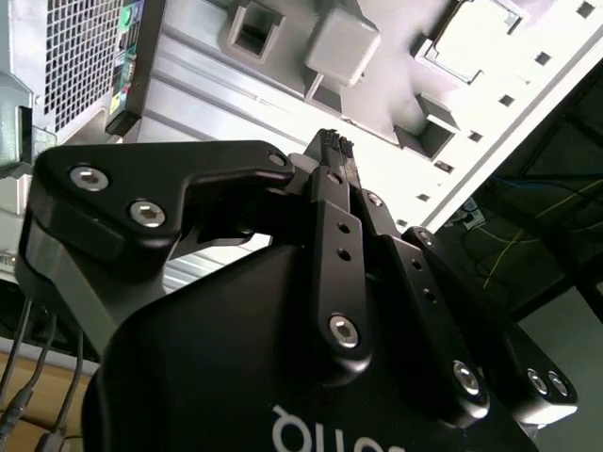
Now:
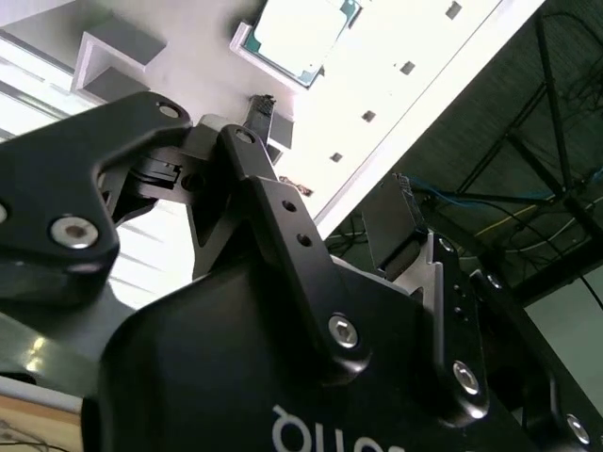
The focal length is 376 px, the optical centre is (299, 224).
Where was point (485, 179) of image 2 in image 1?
[545, 160]
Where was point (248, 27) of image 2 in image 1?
[431, 42]
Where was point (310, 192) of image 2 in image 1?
[451, 169]
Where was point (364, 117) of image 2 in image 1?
[502, 101]
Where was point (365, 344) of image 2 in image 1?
on the gripper
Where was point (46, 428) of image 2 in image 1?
hidden
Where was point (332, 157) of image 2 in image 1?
[470, 137]
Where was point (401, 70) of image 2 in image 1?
[536, 61]
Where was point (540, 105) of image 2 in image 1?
[599, 82]
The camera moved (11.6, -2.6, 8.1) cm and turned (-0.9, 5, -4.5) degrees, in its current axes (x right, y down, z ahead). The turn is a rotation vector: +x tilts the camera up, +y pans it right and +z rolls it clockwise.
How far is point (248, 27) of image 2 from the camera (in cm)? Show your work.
Same point in image 1: (431, 42)
Lens distortion: small
Without the rotation = (431, 42) rotated by (0.9, -5, 4.5) degrees = (410, 49)
Parallax in x = 410 - 248 = 162 px
Pixels from centre = 410 - 299 = 111 px
Depth = (focal length × move right - pixels from centre × move ahead) / parallax = (376 × 11.6 - 111 × 8.1) / 162 = (4361.6 - 899.1) / 162 = 3462.5 / 162 = 21.4 cm
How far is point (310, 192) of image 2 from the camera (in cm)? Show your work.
Same point in image 1: (451, 169)
Lens distortion: small
Without the rotation = (451, 169) rotated by (0.9, -5, 4.5) degrees = (418, 175)
Parallax in x = 418 - 310 = 108 px
Pixels from centre = 418 - 299 = 119 px
Depth = (focal length × move right - pixels from centre × move ahead) / parallax = (376 × 11.6 - 119 × 8.1) / 108 = (4361.6 - 963.9) / 108 = 3397.7 / 108 = 31.5 cm
